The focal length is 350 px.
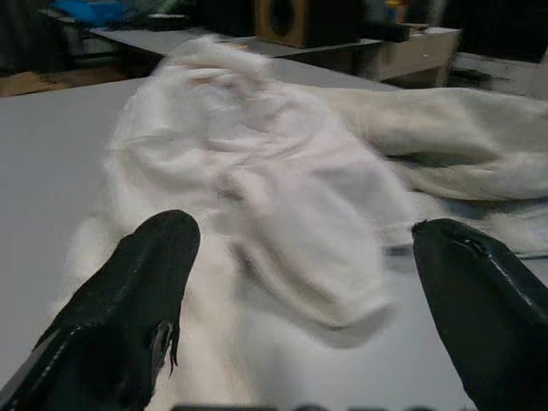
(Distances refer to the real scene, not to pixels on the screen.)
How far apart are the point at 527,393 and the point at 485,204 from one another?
258 mm

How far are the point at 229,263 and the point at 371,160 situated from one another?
0.429 feet

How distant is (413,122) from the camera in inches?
12.09

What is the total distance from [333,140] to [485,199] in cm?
12.7

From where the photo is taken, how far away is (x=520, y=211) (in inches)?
10.51

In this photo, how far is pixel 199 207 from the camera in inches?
9.60

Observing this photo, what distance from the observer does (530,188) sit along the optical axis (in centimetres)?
25.3

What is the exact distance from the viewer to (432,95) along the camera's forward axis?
0.324 meters

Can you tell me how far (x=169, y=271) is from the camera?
0.081 meters

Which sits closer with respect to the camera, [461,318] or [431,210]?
[461,318]

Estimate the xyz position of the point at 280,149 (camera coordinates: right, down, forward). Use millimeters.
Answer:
(3, -47, 288)

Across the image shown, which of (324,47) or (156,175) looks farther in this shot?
(324,47)

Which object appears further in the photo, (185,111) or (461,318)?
(185,111)

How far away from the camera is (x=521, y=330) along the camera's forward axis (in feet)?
0.204

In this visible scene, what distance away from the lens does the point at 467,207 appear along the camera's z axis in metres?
0.289

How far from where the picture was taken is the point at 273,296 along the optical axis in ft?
0.708

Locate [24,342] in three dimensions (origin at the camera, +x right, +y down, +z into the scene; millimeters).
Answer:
(-138, 74, 190)

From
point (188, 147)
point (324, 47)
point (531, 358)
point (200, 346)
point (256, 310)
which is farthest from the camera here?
point (324, 47)

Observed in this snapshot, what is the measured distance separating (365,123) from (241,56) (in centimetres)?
12.5

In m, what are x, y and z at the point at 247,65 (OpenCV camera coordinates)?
(-0.026, -0.120, 0.297)

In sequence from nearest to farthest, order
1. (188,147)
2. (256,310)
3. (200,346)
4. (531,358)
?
1. (531,358)
2. (200,346)
3. (256,310)
4. (188,147)

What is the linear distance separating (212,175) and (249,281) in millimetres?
82

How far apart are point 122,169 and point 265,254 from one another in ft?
0.406
